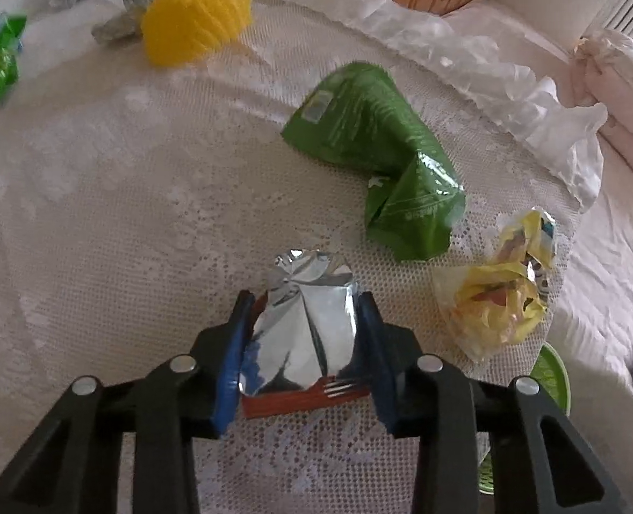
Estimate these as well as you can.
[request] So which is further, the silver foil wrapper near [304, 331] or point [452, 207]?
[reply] point [452, 207]
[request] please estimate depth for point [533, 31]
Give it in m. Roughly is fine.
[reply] 1.02
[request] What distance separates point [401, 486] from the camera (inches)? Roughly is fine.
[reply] 4
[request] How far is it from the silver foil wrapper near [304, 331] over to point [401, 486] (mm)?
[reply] 86
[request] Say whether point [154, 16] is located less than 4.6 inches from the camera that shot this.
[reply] no
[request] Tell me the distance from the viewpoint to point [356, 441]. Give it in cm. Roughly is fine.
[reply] 12
